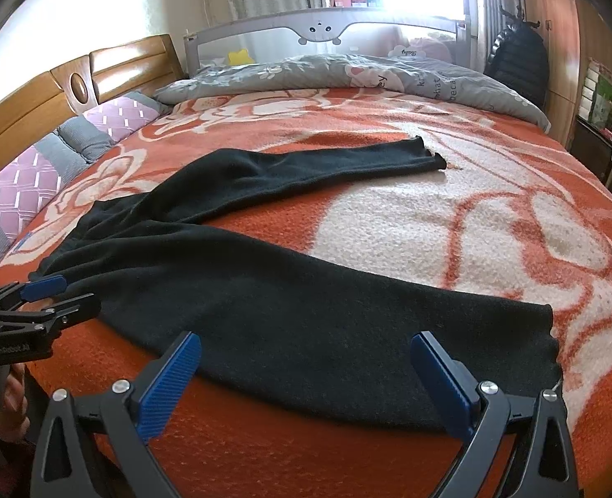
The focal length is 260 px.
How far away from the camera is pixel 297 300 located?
7.68 inches

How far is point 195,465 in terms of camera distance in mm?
111

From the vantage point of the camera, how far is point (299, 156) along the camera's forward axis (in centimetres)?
39.3

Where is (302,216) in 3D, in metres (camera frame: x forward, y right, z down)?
(0.290, -0.004, -0.037)

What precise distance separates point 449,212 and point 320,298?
0.651 feet

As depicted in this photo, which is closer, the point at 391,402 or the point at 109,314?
the point at 391,402

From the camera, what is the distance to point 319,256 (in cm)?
24.1

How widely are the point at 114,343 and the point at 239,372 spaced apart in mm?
136

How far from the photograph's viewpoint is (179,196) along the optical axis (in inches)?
12.43

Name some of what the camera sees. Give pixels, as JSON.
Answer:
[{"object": "wooden headboard", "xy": [59, 95]}]

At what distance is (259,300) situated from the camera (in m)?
0.199

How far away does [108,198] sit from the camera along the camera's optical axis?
1.418 ft

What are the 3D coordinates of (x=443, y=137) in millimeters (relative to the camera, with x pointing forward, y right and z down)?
(458, 296, -244)

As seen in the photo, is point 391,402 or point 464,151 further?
point 464,151

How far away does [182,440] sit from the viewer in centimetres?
12.4

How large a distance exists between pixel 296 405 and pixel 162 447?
10.8cm

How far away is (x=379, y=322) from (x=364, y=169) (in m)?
0.229

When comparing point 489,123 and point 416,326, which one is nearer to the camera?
point 416,326
